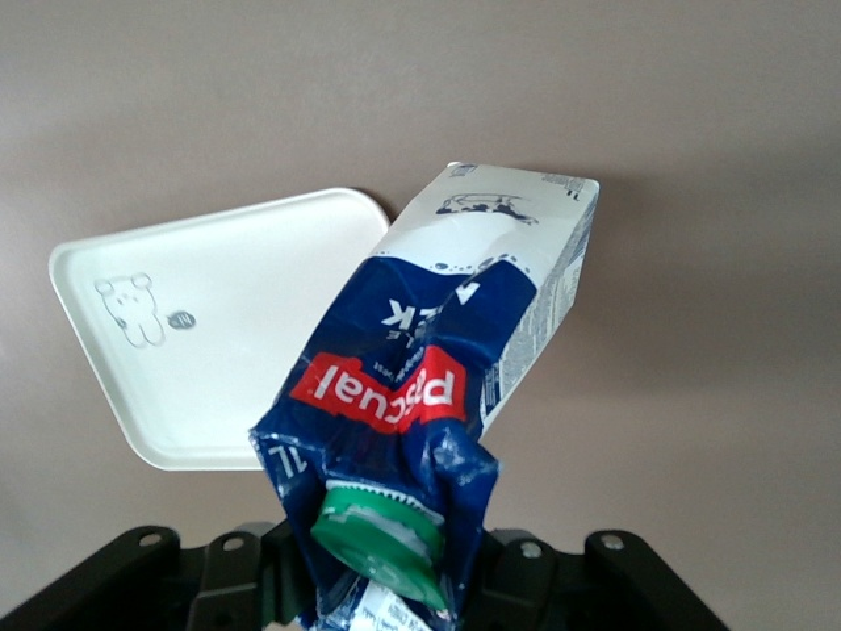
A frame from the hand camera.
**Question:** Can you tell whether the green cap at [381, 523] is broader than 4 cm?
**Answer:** no

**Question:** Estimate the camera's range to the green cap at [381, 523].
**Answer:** 3.8 in

